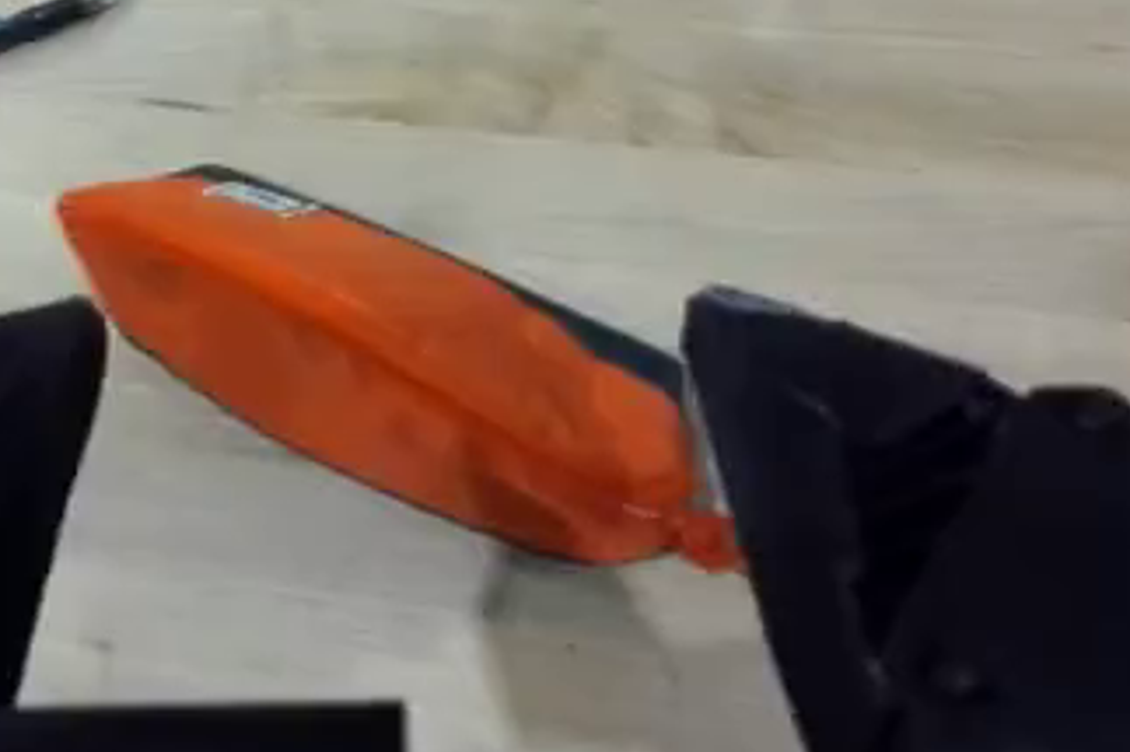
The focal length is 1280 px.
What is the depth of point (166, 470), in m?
0.48
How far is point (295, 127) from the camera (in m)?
0.51
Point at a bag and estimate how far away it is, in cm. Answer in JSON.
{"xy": [372, 355], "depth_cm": 38.0}
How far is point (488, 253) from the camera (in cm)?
47.4
